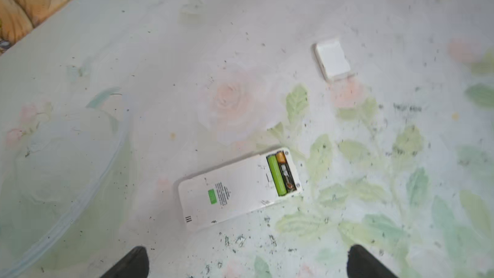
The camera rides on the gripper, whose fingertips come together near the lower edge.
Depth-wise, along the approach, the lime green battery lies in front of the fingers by 141 millimetres.
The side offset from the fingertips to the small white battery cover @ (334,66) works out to 116 millimetres to the right.
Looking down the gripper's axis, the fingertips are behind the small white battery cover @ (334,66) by 219 millimetres.
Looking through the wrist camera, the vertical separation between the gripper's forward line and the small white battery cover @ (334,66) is 49 millimetres up.
